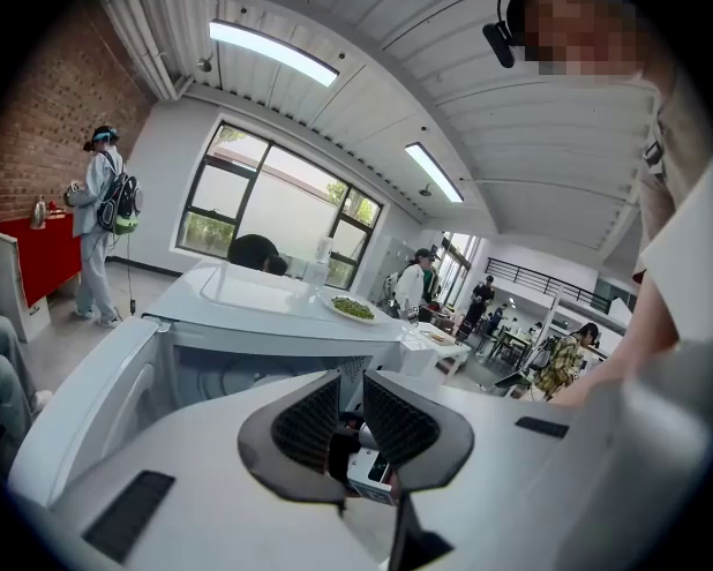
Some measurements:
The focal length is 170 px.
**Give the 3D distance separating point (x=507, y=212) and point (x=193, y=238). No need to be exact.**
525 cm

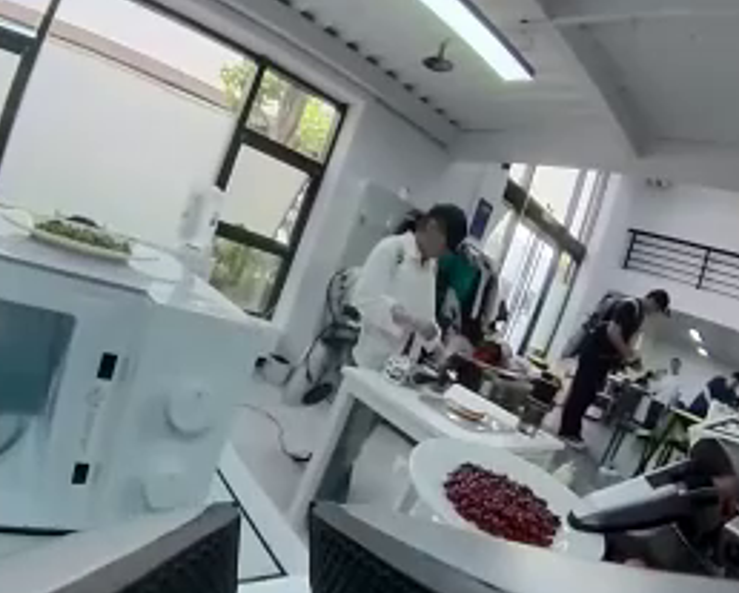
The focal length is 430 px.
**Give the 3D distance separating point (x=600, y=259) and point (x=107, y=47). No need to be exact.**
651 cm

